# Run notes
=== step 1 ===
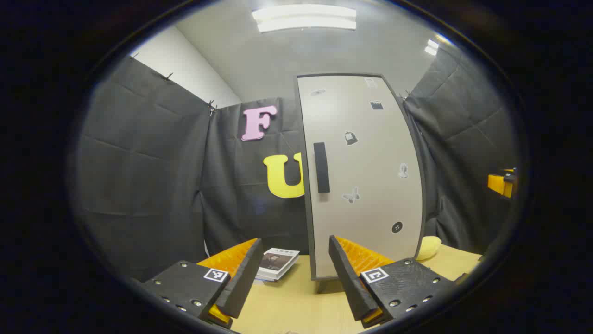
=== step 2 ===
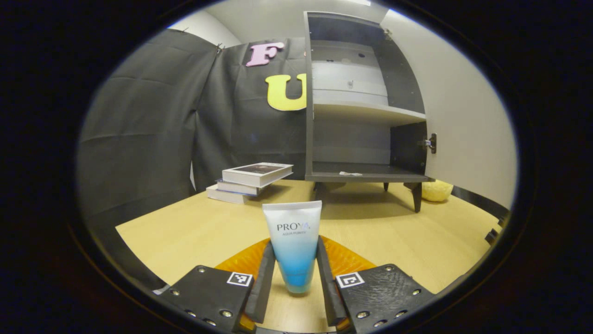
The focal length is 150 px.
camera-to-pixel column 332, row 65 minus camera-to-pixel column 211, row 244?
32.3 cm
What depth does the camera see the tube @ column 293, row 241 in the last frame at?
11.5 cm
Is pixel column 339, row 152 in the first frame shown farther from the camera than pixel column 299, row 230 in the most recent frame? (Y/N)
Y
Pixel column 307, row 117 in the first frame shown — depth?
44.6 cm
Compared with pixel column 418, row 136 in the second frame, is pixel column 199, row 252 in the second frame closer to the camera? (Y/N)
Y
